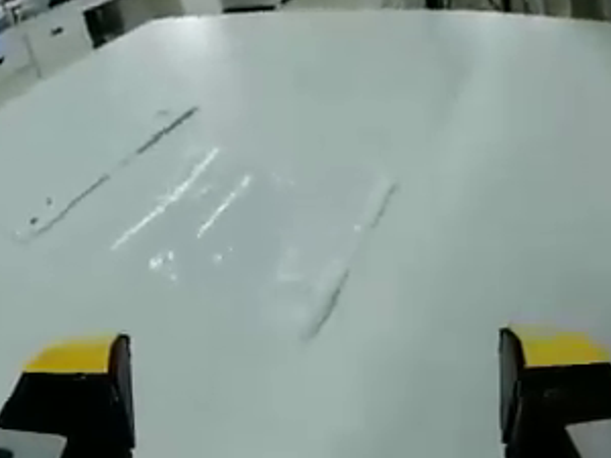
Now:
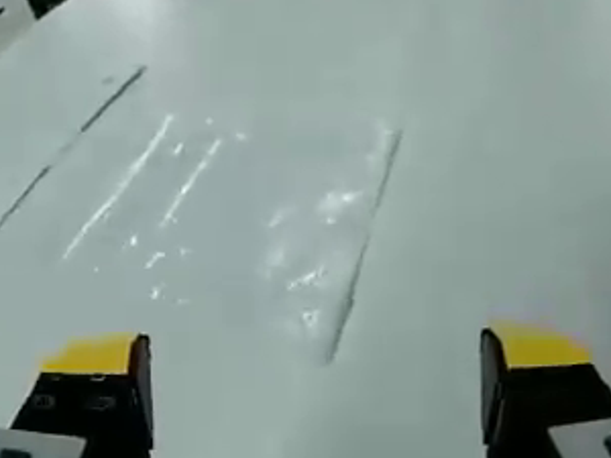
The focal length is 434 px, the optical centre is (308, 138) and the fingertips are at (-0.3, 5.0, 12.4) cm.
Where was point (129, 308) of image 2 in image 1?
[146, 307]
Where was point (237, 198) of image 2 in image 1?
[260, 223]
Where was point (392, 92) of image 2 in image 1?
[406, 151]
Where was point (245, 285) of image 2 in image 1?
[253, 291]
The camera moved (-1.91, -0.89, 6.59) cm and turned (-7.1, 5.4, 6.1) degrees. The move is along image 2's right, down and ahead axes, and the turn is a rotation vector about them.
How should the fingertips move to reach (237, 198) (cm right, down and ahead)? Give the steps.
Match in image 1: (260, 223)
Lens distortion: small
With the camera's turn undone = (260, 223) rotated by (7.1, -5.4, -6.1) degrees = (226, 176)
Parallax in y = 176 − 198 = -22 px
Pixels from centre = 176 − 138 = 38 px
Depth = (focal length × move down − pixels from centre × move ahead) ÷ parallax = (434 × (-0.89) − 38 × 6.59) ÷ (-22) = (-386.26 − 250.42) ÷ (-22) = -636.68 ÷ (-22) = 28.9 cm
Right of the camera = (x − centre x) × depth ÷ focal length = (237 − 308) × 28.9 ÷ 434 = -4.7 cm
Down from the camera = (y − centre y) × depth ÷ focal length = (198 − 138) × 28.9 ÷ 434 = 4.0 cm
Offset = (right, down, depth) − fingertips = (-4.7, 4.0, 28.9) − (-0.3, 5.0, 12.4) = (-4.4, -1.0, 16.5) cm
Is that point where the fingertips would close? no
